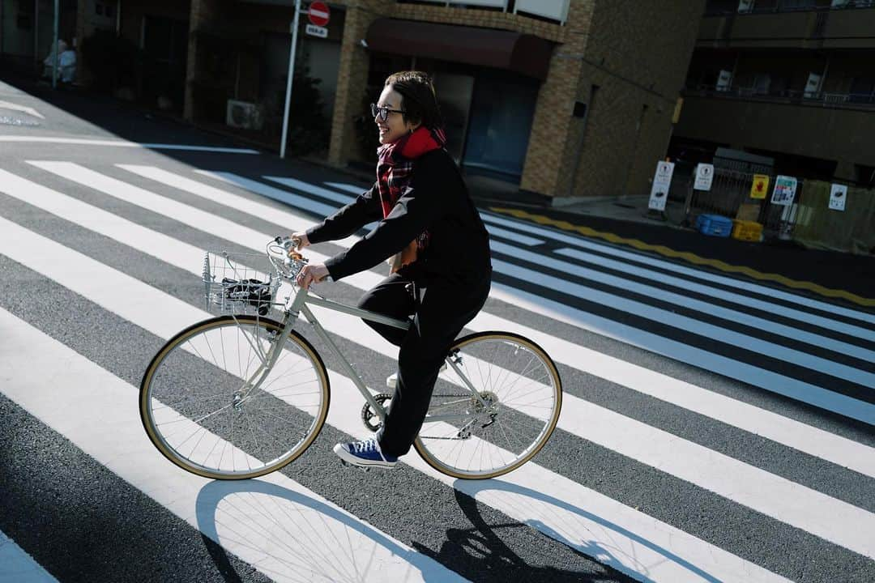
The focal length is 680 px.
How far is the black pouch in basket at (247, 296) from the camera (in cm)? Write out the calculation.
Opposite edges: (222, 286), (271, 300)
Physical size ≈ 22.0 cm
Size in pixels = √((271 − 222)² + (300 − 286)²) = 51 px
Depth = focal length × physical size ÷ size in pixels = 680 × 22.0 ÷ 51 = 293.3 cm
